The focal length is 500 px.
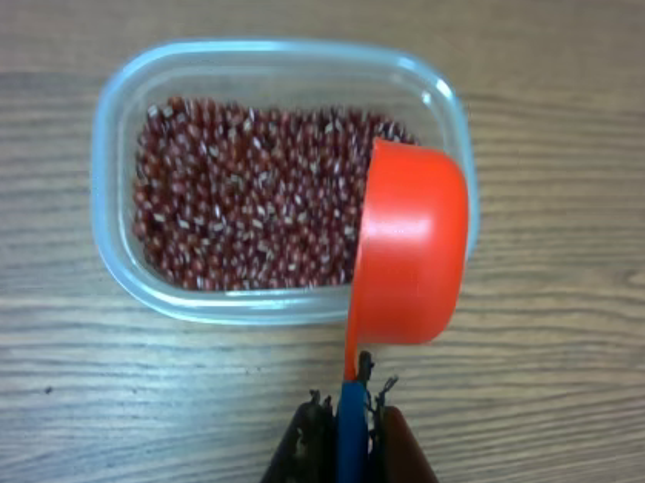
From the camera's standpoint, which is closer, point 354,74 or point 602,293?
point 354,74

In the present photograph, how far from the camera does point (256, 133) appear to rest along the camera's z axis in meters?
0.248

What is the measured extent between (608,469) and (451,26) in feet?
0.964

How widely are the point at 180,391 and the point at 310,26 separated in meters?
0.223

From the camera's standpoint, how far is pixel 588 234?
309 millimetres

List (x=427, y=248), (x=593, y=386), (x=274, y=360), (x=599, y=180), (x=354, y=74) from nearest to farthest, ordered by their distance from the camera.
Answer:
(x=427, y=248)
(x=354, y=74)
(x=274, y=360)
(x=593, y=386)
(x=599, y=180)

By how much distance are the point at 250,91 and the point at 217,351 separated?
13.1cm

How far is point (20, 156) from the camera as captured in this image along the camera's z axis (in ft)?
0.882

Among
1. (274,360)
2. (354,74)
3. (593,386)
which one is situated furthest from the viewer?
(593,386)

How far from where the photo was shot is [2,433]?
0.792 ft

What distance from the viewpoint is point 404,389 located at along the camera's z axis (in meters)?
0.271

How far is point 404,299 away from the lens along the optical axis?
13.2 cm

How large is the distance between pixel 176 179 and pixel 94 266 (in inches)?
2.79

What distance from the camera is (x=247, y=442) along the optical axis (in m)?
0.255

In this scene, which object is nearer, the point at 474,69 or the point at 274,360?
the point at 274,360

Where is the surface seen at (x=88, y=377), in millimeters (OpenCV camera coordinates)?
(-113, 66, 251)

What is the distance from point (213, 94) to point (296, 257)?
8.5cm

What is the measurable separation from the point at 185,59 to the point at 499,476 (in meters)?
0.264

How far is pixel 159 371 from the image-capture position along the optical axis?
0.256m

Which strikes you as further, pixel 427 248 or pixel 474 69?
pixel 474 69

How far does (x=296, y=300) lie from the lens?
7.91 inches

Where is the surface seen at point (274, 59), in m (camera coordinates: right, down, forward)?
(-0.020, -0.079, 0.221)

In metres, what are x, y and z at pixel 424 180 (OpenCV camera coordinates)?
(0.027, -0.016, 0.132)
